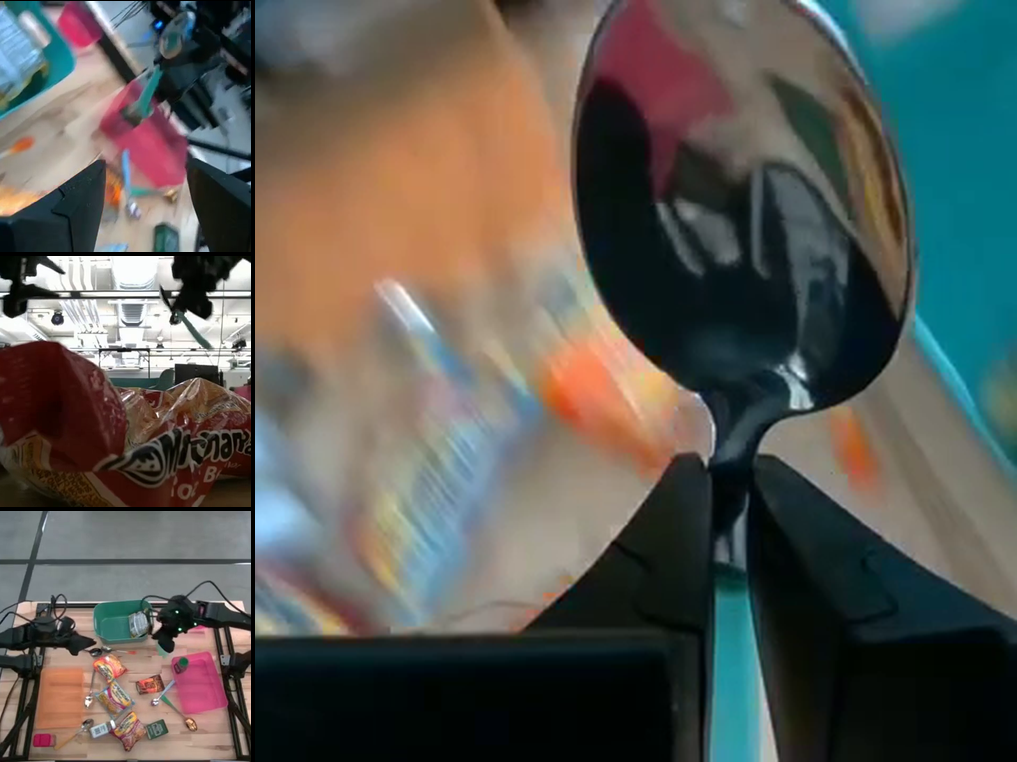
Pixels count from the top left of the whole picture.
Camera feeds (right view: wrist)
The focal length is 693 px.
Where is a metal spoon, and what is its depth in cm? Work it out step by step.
Position in the image: (740, 191)
Opposite edges: (583, 253), (903, 183)
Apparent span = √((903 - 583)² + (253 - 183)²) = 328 px
True span ≈ 5.1 cm
Depth = focal length × true span / apparent span = 693 × 5.1 / 328 = 10.8 cm
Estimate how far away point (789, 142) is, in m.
0.100
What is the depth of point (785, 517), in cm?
8.5
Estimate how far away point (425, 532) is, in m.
0.366
